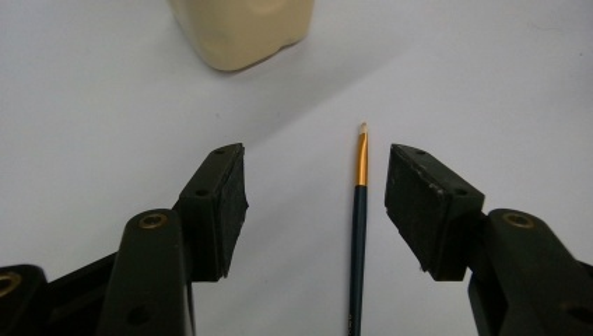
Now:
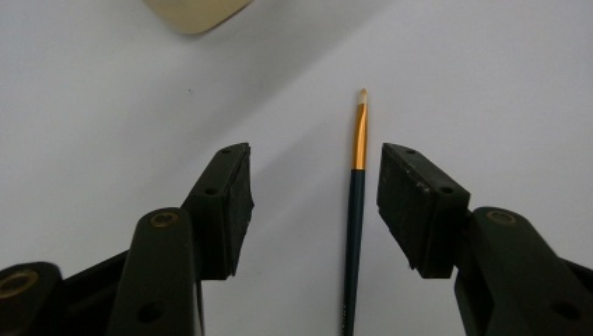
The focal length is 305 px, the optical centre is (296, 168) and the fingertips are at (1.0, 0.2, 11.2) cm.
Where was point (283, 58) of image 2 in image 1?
[299, 95]
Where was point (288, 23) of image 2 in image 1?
[306, 70]
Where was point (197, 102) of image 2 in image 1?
[221, 125]
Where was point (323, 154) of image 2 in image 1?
[329, 173]
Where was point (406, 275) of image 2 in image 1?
[412, 286]
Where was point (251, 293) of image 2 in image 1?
[253, 302]
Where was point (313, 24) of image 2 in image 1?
[326, 72]
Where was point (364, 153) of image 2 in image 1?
[366, 172]
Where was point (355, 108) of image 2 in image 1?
[357, 137]
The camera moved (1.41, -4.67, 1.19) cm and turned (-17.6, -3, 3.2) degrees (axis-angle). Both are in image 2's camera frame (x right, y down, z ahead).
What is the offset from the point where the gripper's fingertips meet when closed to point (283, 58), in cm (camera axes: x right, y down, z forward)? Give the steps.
In image 1: (299, 95)
Lens distortion: small
Without the rotation = (299, 95) rotated by (17.6, 3, -3.2) degrees = (309, -16)
Parallax in y = -16 − 58 = -74 px
Pixels from centre = -16 − 168 = -184 px
Depth = (focal length × move down − pixels from centre × move ahead) / parallax = (305 × (-4.67) − (-184) × 1.19) / (-74) = (-1424.35 − (-218.96)) / (-74) = -1205.39 / (-74) = 16.3 cm
Right of the camera = (x − centre x) × depth / focal length = (283 − 296) × 16.3 / 305 = -0.7 cm
Down from the camera = (y − centre y) × depth / focal length = (58 − 168) × 16.3 / 305 = -5.9 cm
Offset = (right, down, depth) − fingertips = (-0.7, -5.9, 16.3) − (1.0, 0.2, 11.2) = (-1.7, -6.1, 5.1) cm
Would closing now pinch that exact spot? no
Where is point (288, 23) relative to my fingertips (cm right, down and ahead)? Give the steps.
In image 1: (306, 70)
Lens distortion: small
Without the rotation = (306, 70) rotated by (17.6, 3, -3.2) degrees = (316, -50)
Parallax in y = -50 − 23 = -73 px
Pixels from centre = -50 − 168 = -218 px
Depth = (focal length × move down − pixels from centre × move ahead) / parallax = (305 × (-4.67) − (-218) × 1.19) / (-73) = (-1424.35 − (-259.42)) / (-73) = -1164.93 / (-73) = 16.0 cm
Right of the camera = (x − centre x) × depth / focal length = (288 − 296) × 16.0 / 305 = -0.4 cm
Down from the camera = (y − centre y) × depth / focal length = (23 − 168) × 16.0 / 305 = -7.6 cm
Offset = (right, down, depth) − fingertips = (-0.4, -7.6, 16.0) − (1.0, 0.2, 11.2) = (-1.4, -7.8, 4.8) cm
Would closing now pinch that exact spot? no
